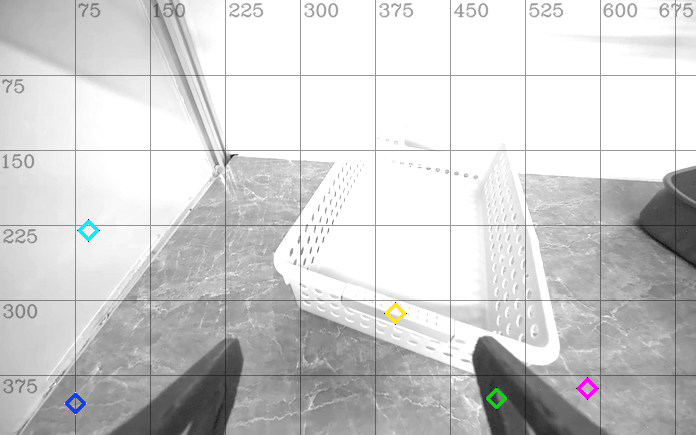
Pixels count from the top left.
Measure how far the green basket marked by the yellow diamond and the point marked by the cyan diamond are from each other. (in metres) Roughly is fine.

0.33 metres

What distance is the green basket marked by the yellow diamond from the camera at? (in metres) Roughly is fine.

0.17 metres

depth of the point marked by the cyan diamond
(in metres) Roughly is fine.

0.26 metres

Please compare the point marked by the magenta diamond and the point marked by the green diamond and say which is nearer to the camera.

The point marked by the green diamond

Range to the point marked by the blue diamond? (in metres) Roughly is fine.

0.20 metres

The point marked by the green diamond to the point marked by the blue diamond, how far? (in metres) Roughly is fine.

0.31 metres

